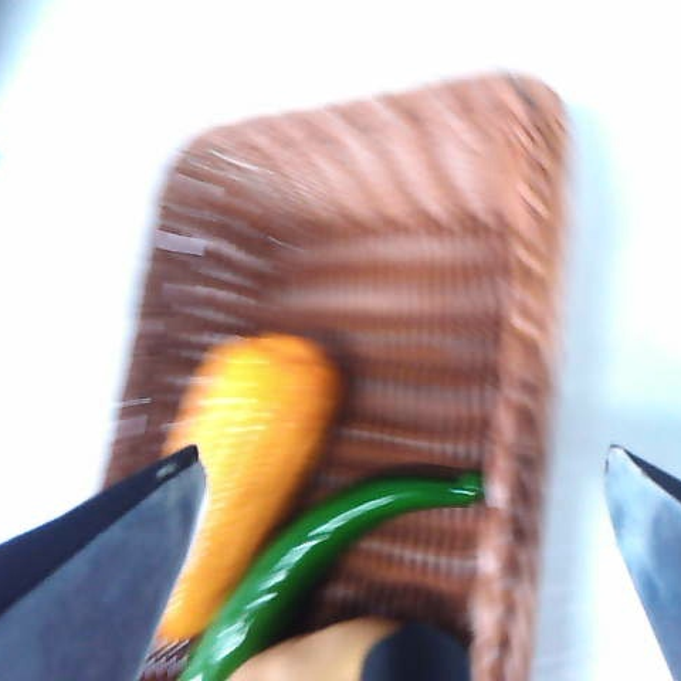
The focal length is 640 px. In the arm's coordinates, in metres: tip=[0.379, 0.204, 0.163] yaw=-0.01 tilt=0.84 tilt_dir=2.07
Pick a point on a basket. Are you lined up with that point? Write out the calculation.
Basket: pixel (383, 227)
Going straight down, the gripper lands at: (582, 530)
Gap right in the image ≈ -0.071 m
Gap up in the image ≈ 0.129 m
Image right, in the arm's axes = (cos(yaw), sin(yaw)) = (cos(-0.01), sin(-0.01)) = (1.000, -0.010)
Image up, in the arm's axes = (-sin(yaw), cos(yaw)) = (0.010, 1.000)
Move = gap right * image right + gap up * image up = -0.071 * (1.000, -0.010) + 0.129 * (0.010, 1.000) = (-0.070, 0.130) m
New position = tip + move = (0.379, 0.204) + (-0.070, 0.130) = (0.309, 0.334) m
Distance to move = sqrt((-0.070)^2 + 0.130^2) = 0.148 m
Lined up (within 0.02 m)? 0.148 >= 0.02, so no
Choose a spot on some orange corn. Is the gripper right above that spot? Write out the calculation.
Orange corn: pixel (260, 400)
Going straight down, the gripper lands at: (582, 530)
Gap right in the image ≈ -0.103 m
Gap up in the image ≈ 0.045 m
Image right, in the arm's axes = (cos(yaw), sin(yaw)) = (cos(-0.01), sin(-0.01)) = (1.000, -0.010)
Image up, in the arm's axes = (-sin(yaw), cos(yaw)) = (0.010, 1.000)
Move = gap right * image right + gap up * image up = -0.103 * (1.000, -0.010) + 0.045 * (0.010, 1.000) = (-0.103, 0.046) m
New position = tip + move = (0.379, 0.204) + (-0.103, 0.046) = (0.276, 0.250) m
Distance to move = sqrt((-0.103)^2 + 0.046^2) = 0.113 m
Lined up (within 0.02 m)? 0.113 >= 0.02, so no
